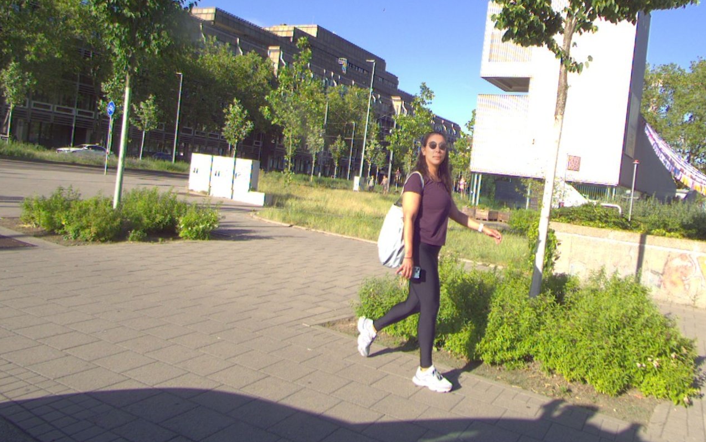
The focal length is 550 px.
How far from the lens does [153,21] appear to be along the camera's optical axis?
9.64 metres

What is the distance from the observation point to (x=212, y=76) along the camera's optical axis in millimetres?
74069

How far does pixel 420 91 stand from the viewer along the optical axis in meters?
37.1

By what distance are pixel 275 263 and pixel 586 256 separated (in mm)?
4866

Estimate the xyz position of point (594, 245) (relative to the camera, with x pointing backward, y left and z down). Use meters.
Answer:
(-8.41, -3.90, 0.38)

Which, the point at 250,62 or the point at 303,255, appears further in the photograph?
the point at 250,62

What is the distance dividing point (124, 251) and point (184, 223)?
1310 mm

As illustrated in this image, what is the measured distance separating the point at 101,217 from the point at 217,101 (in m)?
71.2

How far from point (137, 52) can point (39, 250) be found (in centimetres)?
366

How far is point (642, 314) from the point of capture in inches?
171

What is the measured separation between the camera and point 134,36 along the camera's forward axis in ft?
30.5

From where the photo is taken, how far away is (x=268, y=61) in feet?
265

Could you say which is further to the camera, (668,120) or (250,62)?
(250,62)

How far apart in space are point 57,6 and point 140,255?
57.8m

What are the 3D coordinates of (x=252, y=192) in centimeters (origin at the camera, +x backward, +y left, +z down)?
(-1950, 339, -98)

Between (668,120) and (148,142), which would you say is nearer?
(668,120)

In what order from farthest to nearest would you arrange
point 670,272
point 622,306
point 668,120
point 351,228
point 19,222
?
point 668,120, point 351,228, point 19,222, point 670,272, point 622,306

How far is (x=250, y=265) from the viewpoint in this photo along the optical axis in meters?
7.62

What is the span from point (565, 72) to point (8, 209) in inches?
402

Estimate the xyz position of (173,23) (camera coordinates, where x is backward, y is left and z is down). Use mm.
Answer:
(-9381, 2931, -3156)

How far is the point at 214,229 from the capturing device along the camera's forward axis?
917 cm

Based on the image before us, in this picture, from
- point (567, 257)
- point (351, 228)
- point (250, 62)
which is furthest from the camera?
point (250, 62)

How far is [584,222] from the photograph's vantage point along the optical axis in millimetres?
9125
